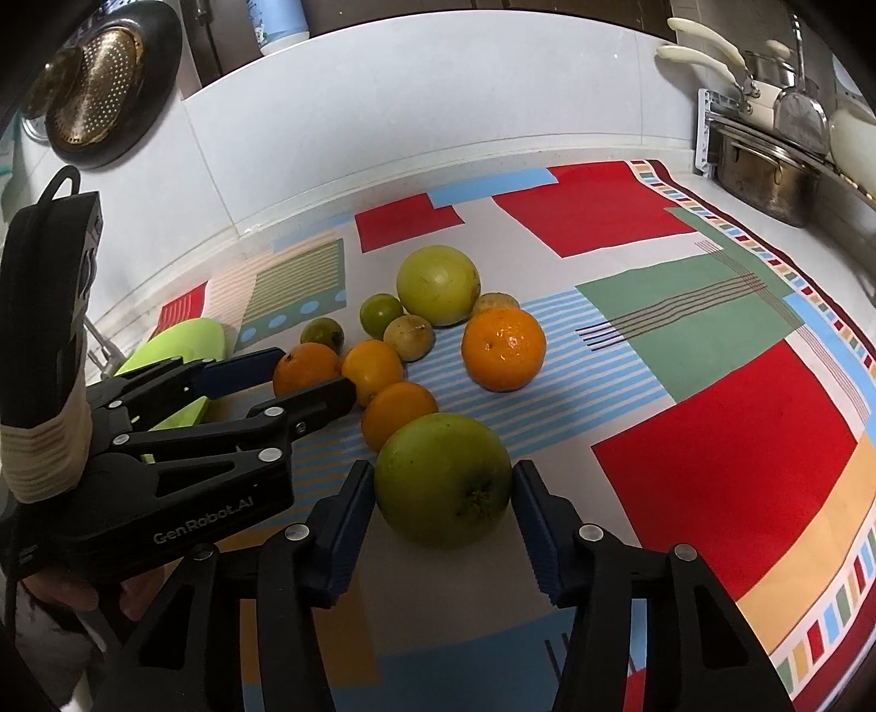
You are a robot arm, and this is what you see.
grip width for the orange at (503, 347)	4.0 centimeters
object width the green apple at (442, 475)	4.5 centimeters
